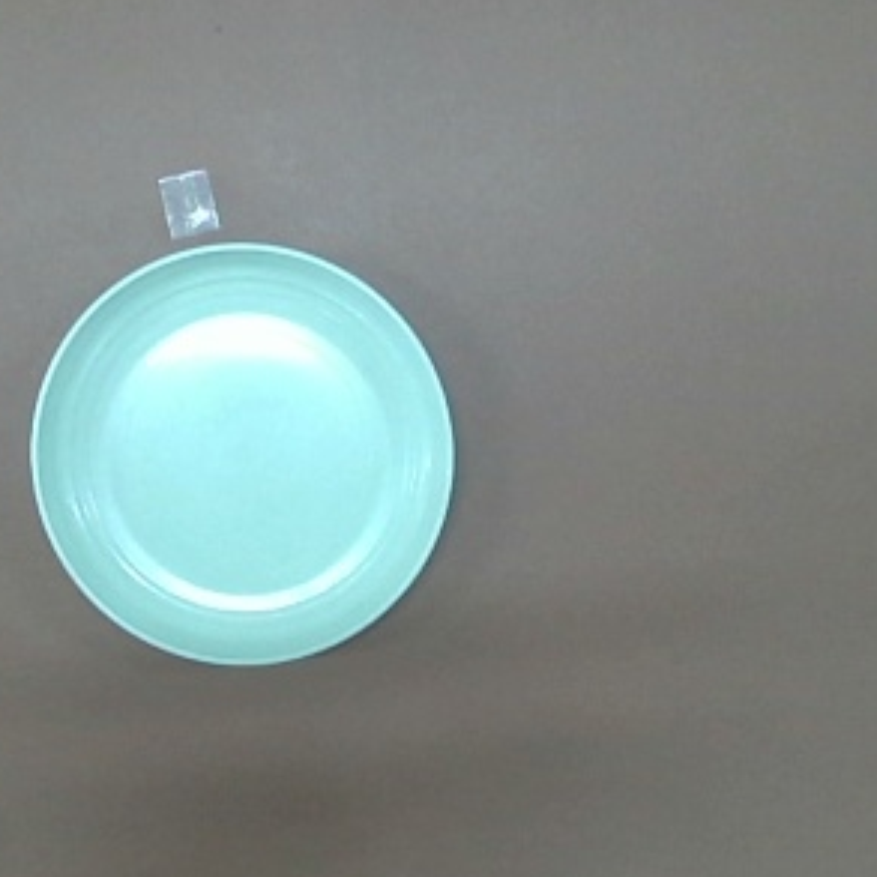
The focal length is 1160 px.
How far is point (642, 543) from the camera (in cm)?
56.6
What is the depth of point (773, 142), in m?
0.550
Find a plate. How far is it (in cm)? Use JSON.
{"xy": [240, 435], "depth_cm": 56.1}
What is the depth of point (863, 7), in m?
0.544
